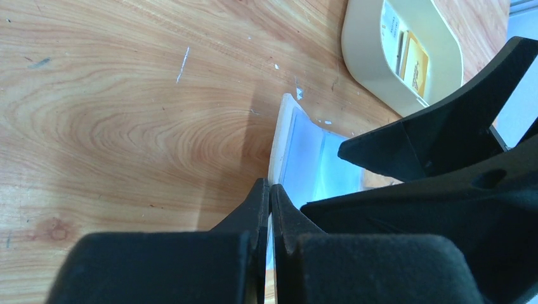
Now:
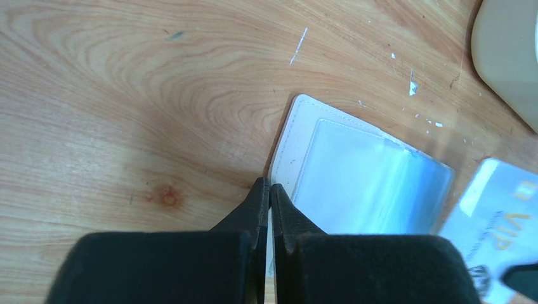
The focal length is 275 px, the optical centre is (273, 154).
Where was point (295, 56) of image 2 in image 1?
[181, 74]
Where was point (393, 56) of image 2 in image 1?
[276, 66]
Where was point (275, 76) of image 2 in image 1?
[163, 95]
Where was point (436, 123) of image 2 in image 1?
[326, 121]
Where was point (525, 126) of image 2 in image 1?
[398, 115]
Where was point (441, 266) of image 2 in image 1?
on the gripper
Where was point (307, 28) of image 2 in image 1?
[189, 48]
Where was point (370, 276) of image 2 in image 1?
on the gripper
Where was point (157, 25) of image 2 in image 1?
[15, 52]
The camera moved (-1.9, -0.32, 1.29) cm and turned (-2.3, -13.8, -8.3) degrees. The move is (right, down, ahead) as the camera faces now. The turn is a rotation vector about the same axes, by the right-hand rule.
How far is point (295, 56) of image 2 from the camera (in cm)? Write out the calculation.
Same point in image 1: (181, 74)
Lens distortion: small
With the camera's turn undone = (181, 74) rotated by (2.3, 13.8, 8.3) degrees = (262, 58)
Shift in x = 262 - 295 = -33 px
Pixels from centre = 262 - 273 = -11 px
Depth = (focal length * move right - pixels from centre * move ahead) / shift = (275 * (-1.9) - (-11) * 1.29) / (-33) = (-522.5 - (-14.19)) / (-33) = -508.31 / (-33) = 15.4 cm
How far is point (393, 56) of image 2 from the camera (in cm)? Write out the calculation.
Same point in image 1: (276, 66)
Lens distortion: small
With the camera's turn undone = (276, 66) rotated by (2.3, 13.8, 8.3) degrees = (358, 56)
Shift in x = 358 - 393 = -35 px
Pixels from centre = 358 - 273 = 85 px
Depth = (focal length * move right - pixels from centre * move ahead) / shift = (275 * (-1.9) - 85 * 1.29) / (-35) = (-522.5 - 109.65) / (-35) = -632.15 / (-35) = 18.1 cm
